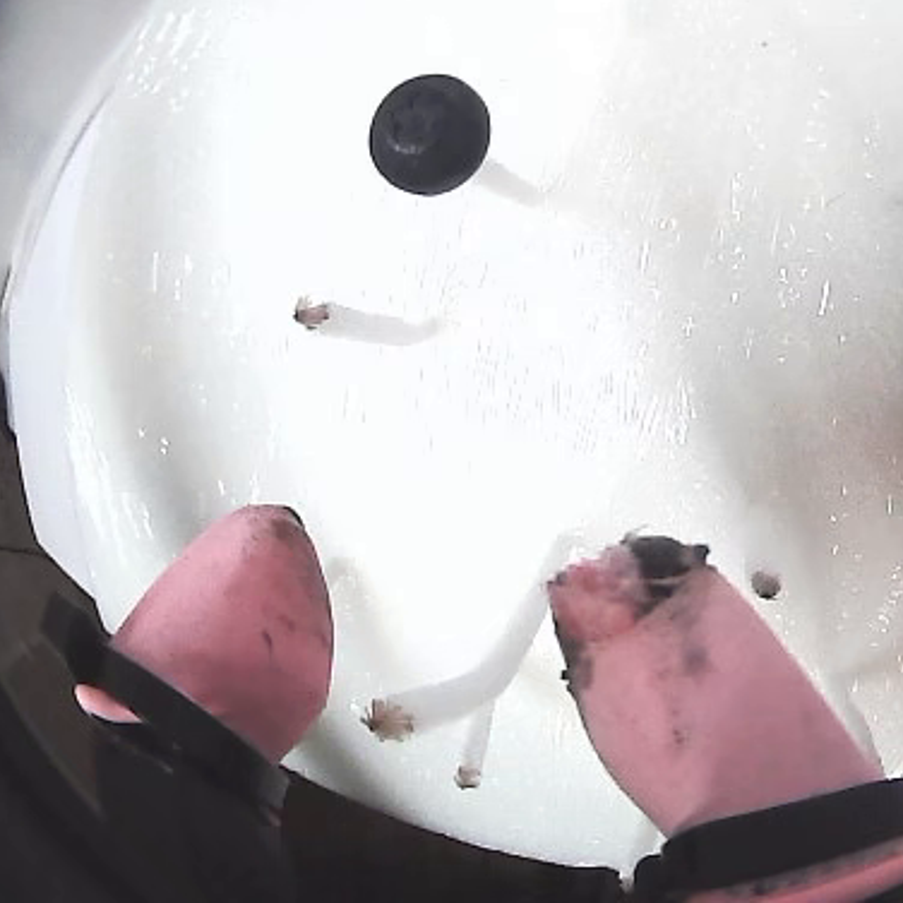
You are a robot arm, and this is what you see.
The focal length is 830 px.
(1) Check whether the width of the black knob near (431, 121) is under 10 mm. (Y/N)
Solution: N
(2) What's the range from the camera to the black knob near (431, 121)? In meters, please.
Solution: 0.156 m
